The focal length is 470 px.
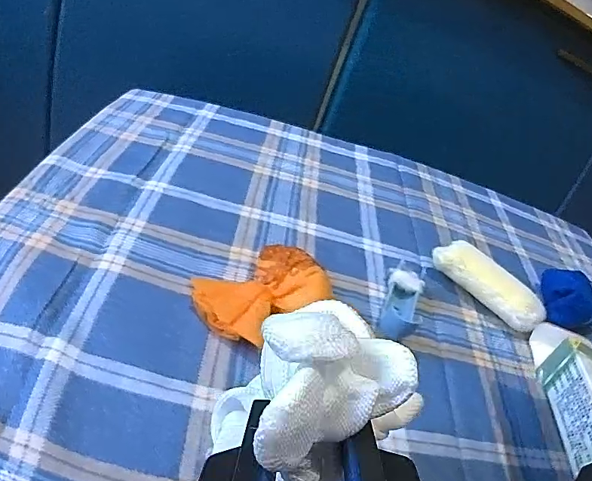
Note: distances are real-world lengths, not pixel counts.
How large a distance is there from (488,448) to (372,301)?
0.358 feet

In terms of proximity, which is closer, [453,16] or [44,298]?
[44,298]

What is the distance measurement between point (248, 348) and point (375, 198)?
20.5 centimetres

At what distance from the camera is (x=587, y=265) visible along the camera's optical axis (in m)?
0.42

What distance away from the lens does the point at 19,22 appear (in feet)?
1.59

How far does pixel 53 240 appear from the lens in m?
0.24

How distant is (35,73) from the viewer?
1.747 feet

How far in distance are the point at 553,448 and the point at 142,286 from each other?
0.803ft

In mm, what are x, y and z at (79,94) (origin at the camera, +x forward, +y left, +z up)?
(563, 292, 204)

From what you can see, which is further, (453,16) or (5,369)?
(453,16)

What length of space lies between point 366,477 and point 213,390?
0.12 meters

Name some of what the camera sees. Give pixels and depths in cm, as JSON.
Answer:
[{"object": "blue cabinets", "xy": [189, 20], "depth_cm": 52.9}, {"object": "checked tablecloth", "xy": [38, 352], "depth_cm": 17.8}, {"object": "white crumpled wad", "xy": [332, 375], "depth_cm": 9.7}]

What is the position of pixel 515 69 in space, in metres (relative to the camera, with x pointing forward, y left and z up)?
(0.591, -0.312, 0.256)

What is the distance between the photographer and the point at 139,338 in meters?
0.20

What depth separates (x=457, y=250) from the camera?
0.994 ft

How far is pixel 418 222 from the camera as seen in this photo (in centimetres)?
37.3

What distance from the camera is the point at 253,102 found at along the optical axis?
606mm

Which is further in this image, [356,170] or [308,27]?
[308,27]
